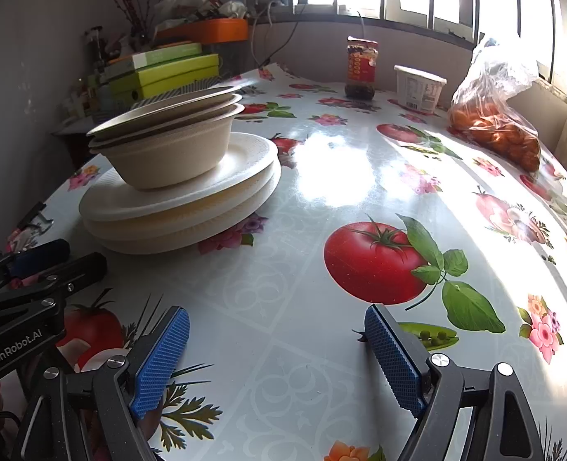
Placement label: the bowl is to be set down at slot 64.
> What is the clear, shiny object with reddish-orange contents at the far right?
It is a transparent plastic bag holding reddish-orange items.
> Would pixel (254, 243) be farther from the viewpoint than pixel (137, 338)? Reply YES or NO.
YES
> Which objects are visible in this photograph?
The view includes stacked plates and bowls, a jar with a dark lid, a white tub, a filled plastic bag, some boxes, and black gripper fingers with blue pads.
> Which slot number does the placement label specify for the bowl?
The placement label specifies slot 64.
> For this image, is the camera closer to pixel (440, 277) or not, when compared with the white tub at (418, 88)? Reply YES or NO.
YES
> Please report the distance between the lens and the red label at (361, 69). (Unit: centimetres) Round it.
about 43 cm
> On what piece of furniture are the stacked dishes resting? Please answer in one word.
Table
